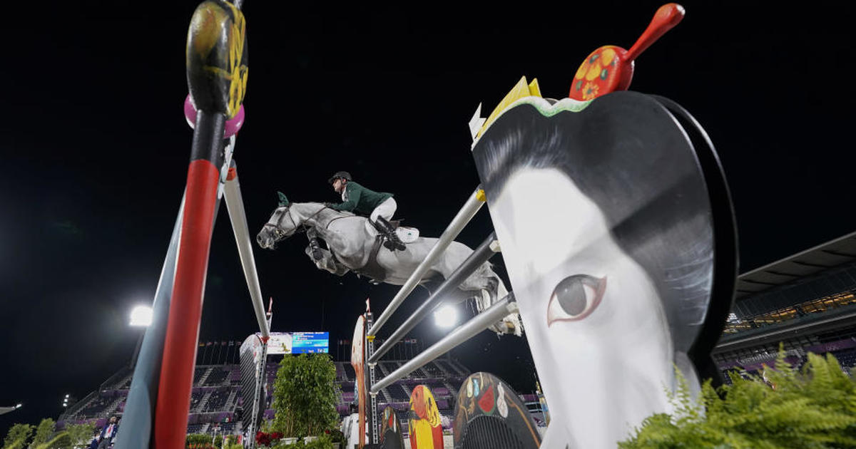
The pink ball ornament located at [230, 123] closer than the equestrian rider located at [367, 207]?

yes

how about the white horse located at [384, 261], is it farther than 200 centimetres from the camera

yes

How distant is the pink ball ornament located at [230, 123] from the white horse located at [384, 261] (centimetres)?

264.9 centimetres

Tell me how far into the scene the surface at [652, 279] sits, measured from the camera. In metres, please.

1.403 metres

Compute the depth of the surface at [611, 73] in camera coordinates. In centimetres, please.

154.6 centimetres

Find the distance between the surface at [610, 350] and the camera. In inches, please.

57.2 inches

